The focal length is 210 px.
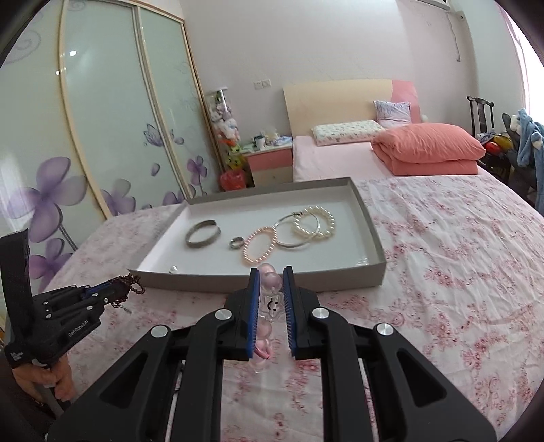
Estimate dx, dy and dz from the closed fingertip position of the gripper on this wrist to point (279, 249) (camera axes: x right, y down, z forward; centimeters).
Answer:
(0.9, 0.0, 14.3)

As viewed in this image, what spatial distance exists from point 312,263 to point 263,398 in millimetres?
157

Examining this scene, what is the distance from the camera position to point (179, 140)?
5.189 ft

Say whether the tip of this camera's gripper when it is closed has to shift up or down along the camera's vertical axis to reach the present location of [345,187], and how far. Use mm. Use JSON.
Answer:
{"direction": "up", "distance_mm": 94}

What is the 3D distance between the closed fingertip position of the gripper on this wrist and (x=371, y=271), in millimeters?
103

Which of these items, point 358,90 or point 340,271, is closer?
point 340,271

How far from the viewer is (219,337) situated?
67 millimetres

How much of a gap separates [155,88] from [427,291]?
1823 mm

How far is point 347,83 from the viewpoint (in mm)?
1680

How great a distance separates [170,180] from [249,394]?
1.624 m

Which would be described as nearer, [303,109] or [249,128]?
[303,109]

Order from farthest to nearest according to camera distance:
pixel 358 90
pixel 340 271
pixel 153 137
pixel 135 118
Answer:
pixel 358 90 > pixel 153 137 > pixel 135 118 > pixel 340 271

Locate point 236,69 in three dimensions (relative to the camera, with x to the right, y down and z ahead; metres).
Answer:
(-0.367, -1.588, 1.770)

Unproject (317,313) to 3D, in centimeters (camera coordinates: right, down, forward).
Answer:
(1.8, 3.6, 7.6)

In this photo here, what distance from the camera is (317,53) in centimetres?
158.8

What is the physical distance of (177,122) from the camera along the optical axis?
1.548 m

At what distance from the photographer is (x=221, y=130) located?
197.2 cm

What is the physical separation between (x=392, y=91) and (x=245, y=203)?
87.76 inches

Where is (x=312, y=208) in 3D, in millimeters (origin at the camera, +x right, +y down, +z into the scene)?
(63, -19, 321)

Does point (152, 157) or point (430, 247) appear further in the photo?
point (152, 157)

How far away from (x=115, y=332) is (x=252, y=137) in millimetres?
2261

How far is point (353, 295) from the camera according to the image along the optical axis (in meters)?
0.188

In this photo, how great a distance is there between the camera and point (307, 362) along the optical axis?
14.3cm

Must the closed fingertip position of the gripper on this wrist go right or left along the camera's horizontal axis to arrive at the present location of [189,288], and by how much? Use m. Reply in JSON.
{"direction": "left", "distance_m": 0.100}

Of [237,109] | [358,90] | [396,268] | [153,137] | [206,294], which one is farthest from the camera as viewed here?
[237,109]

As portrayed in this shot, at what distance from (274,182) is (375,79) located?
1.561 meters

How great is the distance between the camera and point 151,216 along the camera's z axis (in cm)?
47.7
